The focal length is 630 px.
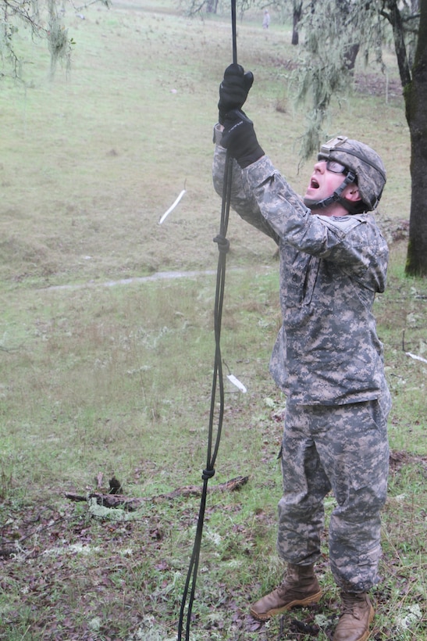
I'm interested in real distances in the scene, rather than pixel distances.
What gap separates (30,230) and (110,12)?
80.9 feet

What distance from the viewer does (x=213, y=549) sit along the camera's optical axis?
11.9ft

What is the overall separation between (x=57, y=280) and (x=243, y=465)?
8617 mm

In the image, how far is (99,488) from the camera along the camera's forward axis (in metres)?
4.57

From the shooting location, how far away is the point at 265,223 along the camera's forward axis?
2.66 m

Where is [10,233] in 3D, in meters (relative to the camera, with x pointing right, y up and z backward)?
(-4.62, 1.98, -14.24)

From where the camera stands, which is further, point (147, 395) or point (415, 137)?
point (415, 137)

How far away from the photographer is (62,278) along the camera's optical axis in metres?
12.7

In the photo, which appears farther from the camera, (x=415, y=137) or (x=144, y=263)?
(x=144, y=263)

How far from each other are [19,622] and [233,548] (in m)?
1.23

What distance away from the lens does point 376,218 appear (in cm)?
1524

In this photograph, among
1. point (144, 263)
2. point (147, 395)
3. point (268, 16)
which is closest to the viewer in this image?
point (147, 395)

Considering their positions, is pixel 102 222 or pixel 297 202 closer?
pixel 297 202

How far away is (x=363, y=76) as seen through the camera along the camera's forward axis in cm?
3259

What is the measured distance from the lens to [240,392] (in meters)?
6.55

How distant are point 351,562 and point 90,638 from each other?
125 cm

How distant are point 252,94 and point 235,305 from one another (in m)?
20.9

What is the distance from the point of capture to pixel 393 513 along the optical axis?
3.75 metres

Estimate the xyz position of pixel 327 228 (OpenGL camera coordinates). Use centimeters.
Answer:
(41, 33, -224)

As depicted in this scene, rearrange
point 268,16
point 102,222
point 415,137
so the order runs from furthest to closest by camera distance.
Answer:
point 268,16
point 102,222
point 415,137

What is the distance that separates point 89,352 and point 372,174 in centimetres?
624

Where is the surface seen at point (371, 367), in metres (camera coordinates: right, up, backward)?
(0.65, -0.19, -2.55)

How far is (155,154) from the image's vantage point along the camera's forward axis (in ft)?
70.4
